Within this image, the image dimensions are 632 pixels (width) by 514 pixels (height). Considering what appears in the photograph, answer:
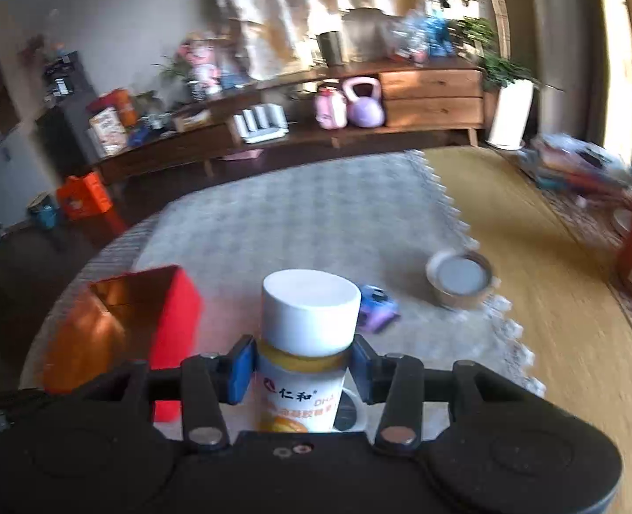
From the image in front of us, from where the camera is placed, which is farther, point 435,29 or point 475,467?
point 435,29

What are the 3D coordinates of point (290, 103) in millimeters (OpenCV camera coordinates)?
(-146, -921, 1806)

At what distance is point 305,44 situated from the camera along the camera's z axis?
1510 mm

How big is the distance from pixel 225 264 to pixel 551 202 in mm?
514

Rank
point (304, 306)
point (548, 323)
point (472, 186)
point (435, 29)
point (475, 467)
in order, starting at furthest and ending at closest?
1. point (435, 29)
2. point (472, 186)
3. point (548, 323)
4. point (304, 306)
5. point (475, 467)

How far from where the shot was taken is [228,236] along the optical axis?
0.51m

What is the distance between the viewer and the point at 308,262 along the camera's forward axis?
423 millimetres

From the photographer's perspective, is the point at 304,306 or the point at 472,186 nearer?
the point at 304,306

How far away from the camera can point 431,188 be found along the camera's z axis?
0.49m

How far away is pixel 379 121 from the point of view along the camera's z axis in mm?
1530

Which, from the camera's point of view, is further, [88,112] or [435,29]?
[88,112]

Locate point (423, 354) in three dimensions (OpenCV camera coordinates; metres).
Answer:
(0.103, 0.092, 0.291)

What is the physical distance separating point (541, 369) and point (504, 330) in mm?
59

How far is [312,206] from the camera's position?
519 millimetres

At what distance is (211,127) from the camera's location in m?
1.65

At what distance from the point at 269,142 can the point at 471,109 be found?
1.09 metres

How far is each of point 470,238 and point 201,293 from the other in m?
0.36

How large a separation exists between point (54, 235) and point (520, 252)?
9.458 feet

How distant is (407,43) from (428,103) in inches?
12.82

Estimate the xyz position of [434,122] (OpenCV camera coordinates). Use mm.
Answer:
(597, -673, 1462)

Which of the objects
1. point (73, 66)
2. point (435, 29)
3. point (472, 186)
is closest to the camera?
point (472, 186)

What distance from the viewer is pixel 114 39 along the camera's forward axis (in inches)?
60.72

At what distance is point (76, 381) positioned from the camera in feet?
1.07
